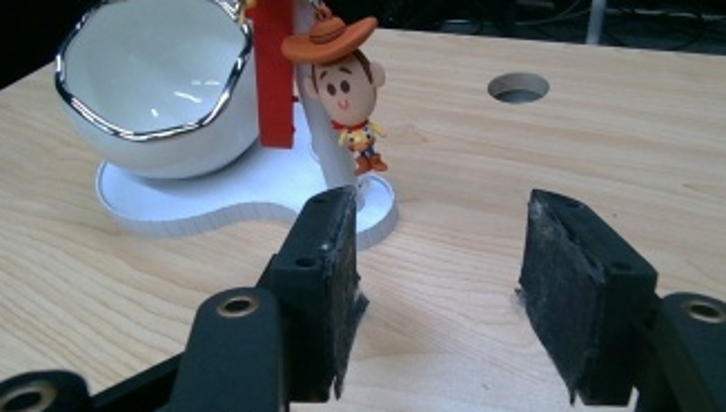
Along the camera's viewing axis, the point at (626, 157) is 310 mm out.
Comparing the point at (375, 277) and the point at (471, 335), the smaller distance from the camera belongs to the point at (471, 335).
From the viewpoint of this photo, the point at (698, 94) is 344 mm away.
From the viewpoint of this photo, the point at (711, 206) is 267 mm away.
